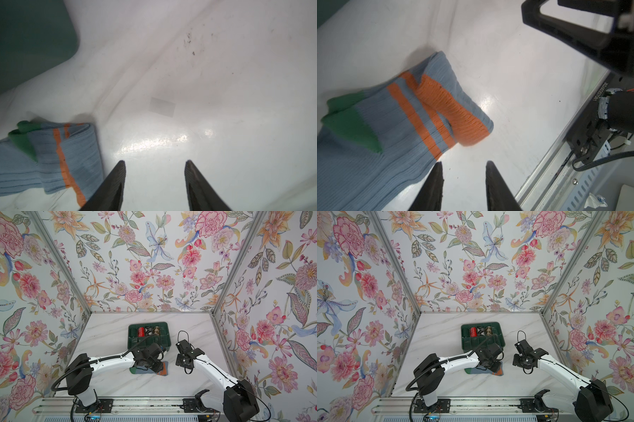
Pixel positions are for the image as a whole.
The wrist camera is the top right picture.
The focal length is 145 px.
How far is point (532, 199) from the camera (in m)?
0.219
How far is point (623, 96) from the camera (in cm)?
22.4
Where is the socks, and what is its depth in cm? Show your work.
Location: (386, 132)
Opposite edges: (327, 102), (396, 195)
Size in pixels = √((396 − 327)² + (195 − 102)²) = 116 px
Real size ≈ 10.9 cm
Distance = focal length × real size ÷ size in pixels = 145 × 10.9 ÷ 116 = 13.6 cm
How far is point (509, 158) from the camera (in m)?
0.200
